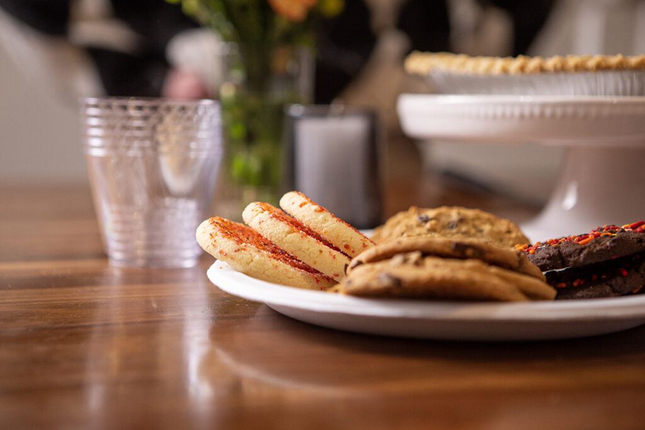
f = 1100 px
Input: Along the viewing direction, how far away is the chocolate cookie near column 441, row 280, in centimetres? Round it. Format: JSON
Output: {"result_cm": 43}
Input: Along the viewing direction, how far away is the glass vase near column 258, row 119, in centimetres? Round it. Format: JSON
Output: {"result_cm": 83}
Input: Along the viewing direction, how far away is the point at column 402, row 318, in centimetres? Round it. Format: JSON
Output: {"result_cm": 44}
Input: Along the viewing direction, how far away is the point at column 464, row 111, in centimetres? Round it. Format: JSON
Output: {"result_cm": 63}
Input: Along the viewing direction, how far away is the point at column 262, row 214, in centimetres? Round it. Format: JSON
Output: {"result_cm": 51}
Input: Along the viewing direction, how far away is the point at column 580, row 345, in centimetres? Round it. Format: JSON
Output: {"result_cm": 45}
